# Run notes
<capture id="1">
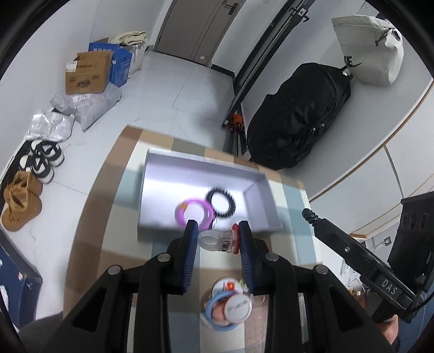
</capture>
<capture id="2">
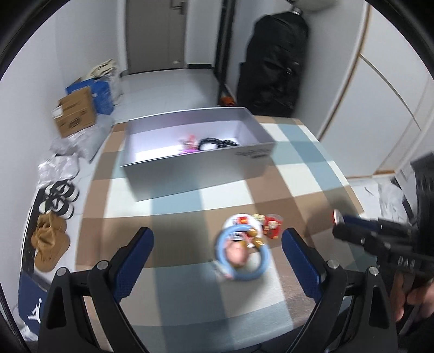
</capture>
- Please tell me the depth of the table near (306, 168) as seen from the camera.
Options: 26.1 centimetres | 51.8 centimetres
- 26.1 centimetres
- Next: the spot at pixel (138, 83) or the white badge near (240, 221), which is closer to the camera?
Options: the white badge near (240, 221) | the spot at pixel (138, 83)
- the white badge near (240, 221)
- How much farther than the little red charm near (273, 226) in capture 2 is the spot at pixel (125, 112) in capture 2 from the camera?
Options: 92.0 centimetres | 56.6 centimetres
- 92.0 centimetres
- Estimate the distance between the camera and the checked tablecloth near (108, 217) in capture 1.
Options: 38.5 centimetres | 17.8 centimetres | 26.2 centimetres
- 17.8 centimetres
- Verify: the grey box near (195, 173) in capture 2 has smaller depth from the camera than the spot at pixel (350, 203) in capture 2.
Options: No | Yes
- Yes
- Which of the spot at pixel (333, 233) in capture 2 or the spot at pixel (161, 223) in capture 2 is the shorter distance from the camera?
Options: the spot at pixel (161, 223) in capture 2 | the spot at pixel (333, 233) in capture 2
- the spot at pixel (333, 233) in capture 2
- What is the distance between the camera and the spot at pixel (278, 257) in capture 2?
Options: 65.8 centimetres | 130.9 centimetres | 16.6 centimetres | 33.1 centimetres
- 16.6 centimetres
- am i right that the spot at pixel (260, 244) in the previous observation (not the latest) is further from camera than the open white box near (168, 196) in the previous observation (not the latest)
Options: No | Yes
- No
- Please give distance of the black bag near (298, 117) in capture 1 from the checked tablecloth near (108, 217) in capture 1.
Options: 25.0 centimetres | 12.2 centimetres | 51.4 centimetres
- 51.4 centimetres
